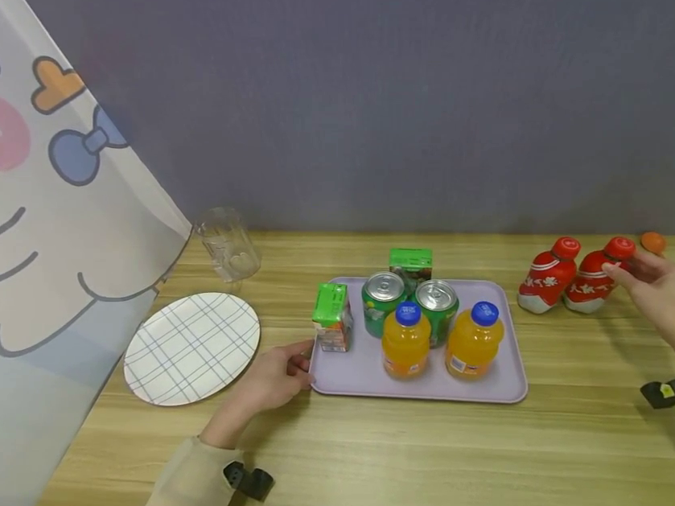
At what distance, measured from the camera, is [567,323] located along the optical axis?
0.544 metres

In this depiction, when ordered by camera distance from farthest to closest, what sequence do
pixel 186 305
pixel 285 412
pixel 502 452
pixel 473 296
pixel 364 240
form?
pixel 364 240, pixel 186 305, pixel 473 296, pixel 285 412, pixel 502 452

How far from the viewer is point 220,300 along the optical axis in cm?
64.0

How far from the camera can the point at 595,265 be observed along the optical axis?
1.564 ft

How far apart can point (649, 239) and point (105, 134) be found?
914 mm

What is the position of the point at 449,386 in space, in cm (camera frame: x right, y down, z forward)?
(15.5, 20.4, 49.9)

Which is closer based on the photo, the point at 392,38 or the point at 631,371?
the point at 392,38

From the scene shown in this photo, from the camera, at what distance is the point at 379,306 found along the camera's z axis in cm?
50.1

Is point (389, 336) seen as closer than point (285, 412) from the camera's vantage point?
Yes

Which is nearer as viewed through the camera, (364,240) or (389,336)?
(389,336)

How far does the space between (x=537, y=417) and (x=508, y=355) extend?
89mm

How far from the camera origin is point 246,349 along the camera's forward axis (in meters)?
0.574

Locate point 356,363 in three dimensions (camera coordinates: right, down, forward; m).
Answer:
(0.028, 0.180, 0.541)

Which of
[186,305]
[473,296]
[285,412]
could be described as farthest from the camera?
[186,305]

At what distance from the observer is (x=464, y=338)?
43.9cm

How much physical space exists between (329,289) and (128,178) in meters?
0.368

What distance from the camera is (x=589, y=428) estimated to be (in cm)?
44.2

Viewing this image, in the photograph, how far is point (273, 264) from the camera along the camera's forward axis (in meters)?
0.693

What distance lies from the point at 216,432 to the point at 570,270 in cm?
49.4

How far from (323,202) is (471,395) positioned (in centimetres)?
41.1

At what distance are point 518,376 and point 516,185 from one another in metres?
0.322

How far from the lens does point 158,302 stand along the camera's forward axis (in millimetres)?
652

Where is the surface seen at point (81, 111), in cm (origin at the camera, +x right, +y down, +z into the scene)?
(-33.8, -20.8, 50.1)
